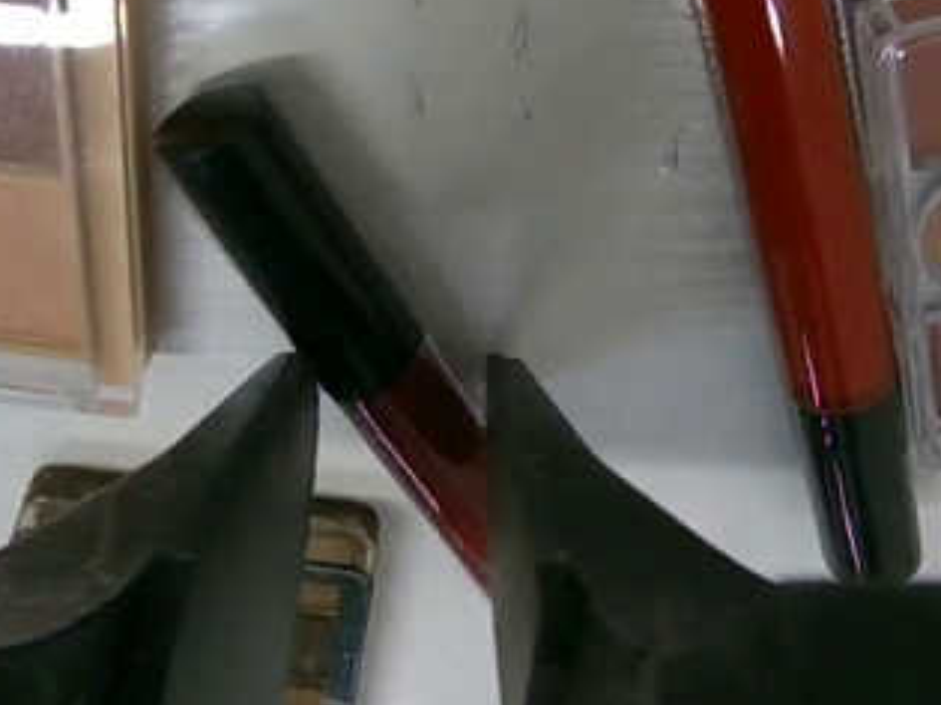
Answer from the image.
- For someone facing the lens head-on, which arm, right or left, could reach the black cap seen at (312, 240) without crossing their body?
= right
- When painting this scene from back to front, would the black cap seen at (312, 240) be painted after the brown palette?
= yes
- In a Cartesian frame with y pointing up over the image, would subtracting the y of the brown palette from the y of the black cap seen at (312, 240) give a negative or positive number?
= positive
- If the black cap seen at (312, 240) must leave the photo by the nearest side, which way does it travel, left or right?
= left
